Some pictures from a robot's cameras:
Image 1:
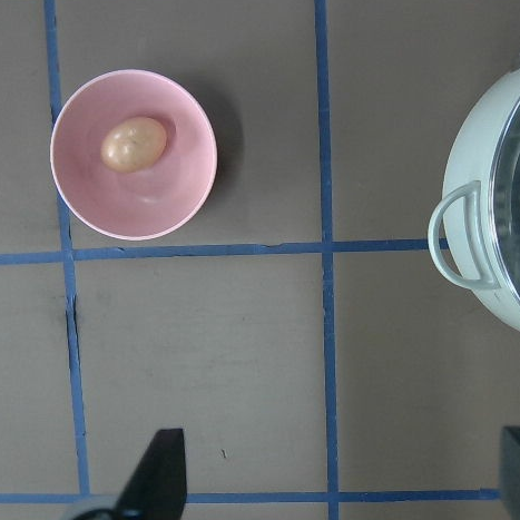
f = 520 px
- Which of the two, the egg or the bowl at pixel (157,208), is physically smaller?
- the egg
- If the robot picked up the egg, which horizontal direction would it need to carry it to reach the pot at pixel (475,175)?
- right
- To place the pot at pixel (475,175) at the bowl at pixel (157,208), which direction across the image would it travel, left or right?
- left
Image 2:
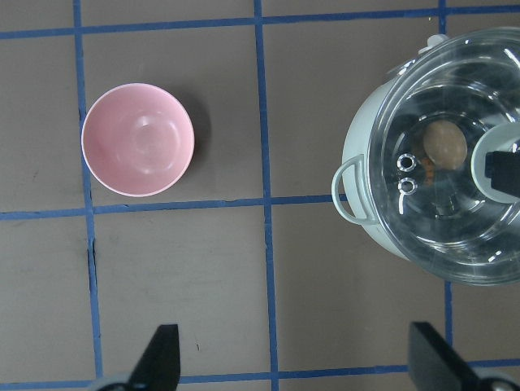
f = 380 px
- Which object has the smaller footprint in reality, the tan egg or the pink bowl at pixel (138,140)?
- the tan egg
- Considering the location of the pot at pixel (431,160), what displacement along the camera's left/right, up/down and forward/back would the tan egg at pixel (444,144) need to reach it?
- left: 1.1 cm, down: 1.7 cm, forward: 1.1 cm
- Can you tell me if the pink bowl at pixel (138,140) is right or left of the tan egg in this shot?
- left
